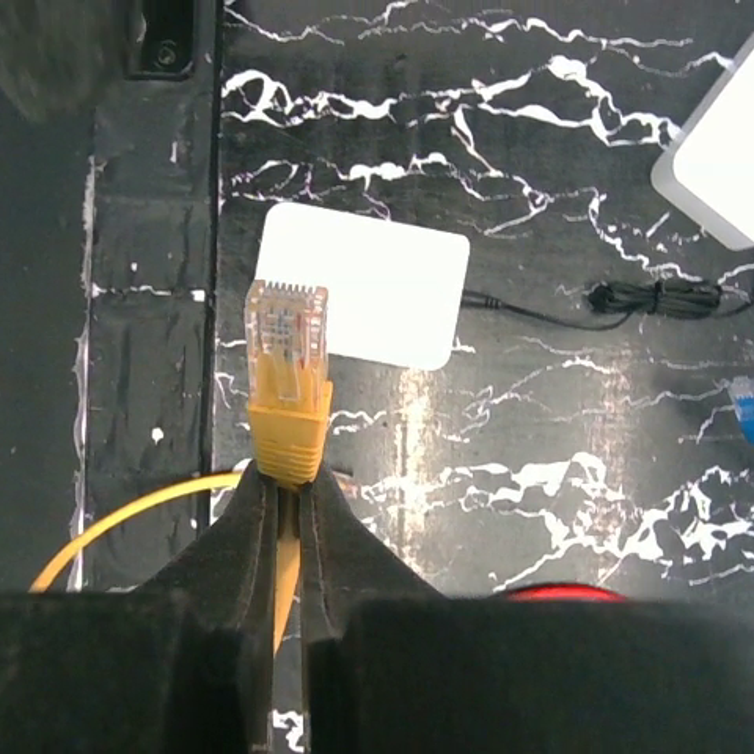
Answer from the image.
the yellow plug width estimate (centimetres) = 1.2
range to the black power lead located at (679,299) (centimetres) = 36.1
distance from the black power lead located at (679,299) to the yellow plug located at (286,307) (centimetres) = 33.4
